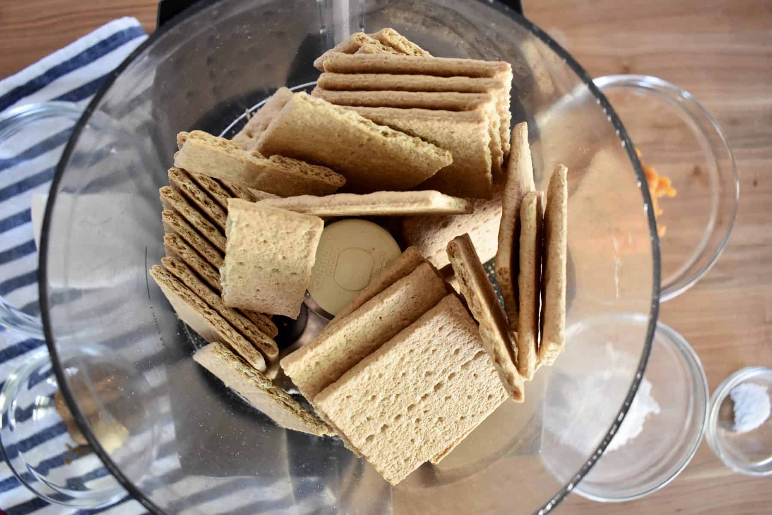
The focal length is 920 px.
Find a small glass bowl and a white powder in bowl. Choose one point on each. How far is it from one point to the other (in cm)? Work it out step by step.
Small glass bowl: pixel (686, 168), depth ≈ 65.2 cm
White powder in bowl: pixel (635, 416), depth ≈ 64.8 cm
Gap in the image plane ≈ 17.9 cm
Depth gap = 65.2 - 64.8 = 0.4 cm
Total distance = √(gap in the image plane² + depth gap²) = √(17.9² + 0.4²) = 17.9 cm
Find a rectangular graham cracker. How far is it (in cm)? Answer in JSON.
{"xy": [374, 204], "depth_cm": 45.2}
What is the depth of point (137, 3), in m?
0.609
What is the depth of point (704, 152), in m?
0.650
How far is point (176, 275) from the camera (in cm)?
49.0
